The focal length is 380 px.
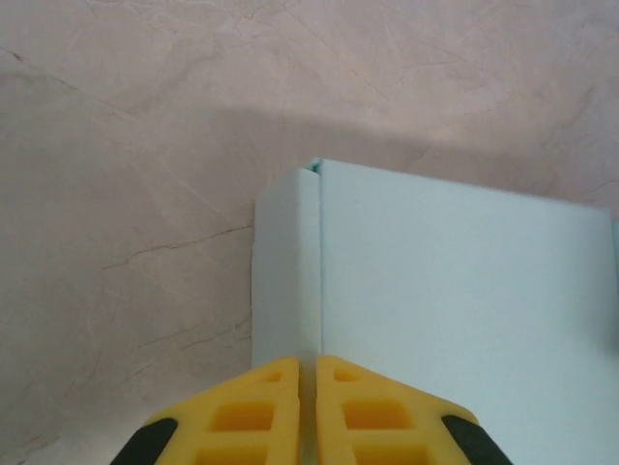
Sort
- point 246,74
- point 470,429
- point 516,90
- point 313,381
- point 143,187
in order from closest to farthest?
point 470,429, point 313,381, point 143,187, point 246,74, point 516,90

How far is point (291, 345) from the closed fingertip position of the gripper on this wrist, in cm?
0.9

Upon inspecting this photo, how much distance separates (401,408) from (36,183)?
0.109 m

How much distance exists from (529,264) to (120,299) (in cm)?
13.7

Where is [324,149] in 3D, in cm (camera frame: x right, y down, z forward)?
(0.8, -3.4, 15.3)

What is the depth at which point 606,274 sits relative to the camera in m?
0.154

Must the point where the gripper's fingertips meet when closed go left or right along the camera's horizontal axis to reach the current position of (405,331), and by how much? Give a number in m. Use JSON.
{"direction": "right", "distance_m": 0.028}

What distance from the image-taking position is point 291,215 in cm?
10.3

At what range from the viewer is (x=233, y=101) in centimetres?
13.7

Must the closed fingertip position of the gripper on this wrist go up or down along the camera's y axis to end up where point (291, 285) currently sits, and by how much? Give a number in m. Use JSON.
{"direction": "up", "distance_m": 0.022}

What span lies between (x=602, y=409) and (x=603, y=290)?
45mm

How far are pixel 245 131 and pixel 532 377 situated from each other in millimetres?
131

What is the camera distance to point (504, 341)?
0.124 meters

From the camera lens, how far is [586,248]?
15.1 cm

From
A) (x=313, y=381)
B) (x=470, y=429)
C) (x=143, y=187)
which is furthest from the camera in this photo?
(x=143, y=187)

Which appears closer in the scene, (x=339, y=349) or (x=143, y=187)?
(x=339, y=349)

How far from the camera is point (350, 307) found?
0.101 meters

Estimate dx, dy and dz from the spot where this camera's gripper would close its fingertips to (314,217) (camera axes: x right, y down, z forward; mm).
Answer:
(2, -39, 8)

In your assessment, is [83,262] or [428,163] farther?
[428,163]

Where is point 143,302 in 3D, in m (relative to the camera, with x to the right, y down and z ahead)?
(-0.048, 0.021, 0.114)

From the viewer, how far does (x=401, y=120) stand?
17.6 centimetres

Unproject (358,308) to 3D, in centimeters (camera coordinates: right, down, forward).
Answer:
(1.5, 2.0, 10.2)

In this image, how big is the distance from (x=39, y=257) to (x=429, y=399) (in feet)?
0.342

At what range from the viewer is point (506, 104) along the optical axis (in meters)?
0.219

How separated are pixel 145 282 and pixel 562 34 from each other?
0.312m

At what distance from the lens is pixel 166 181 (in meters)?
0.122

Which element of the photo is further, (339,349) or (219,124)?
(219,124)
